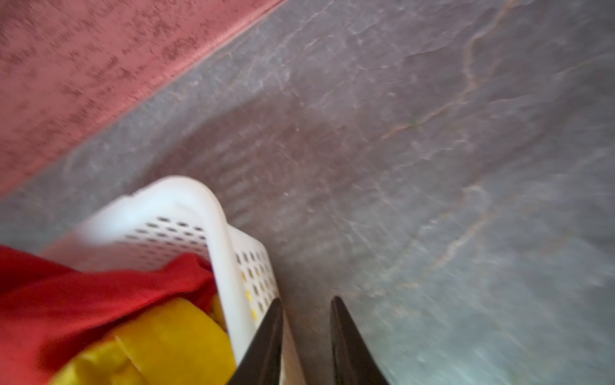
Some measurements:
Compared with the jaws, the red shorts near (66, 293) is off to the left.
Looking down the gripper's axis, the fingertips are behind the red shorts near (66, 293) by 2.0 cm.
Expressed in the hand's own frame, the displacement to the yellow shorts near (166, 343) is 8.9 cm left, 6.0 cm down and 2.2 cm forward.
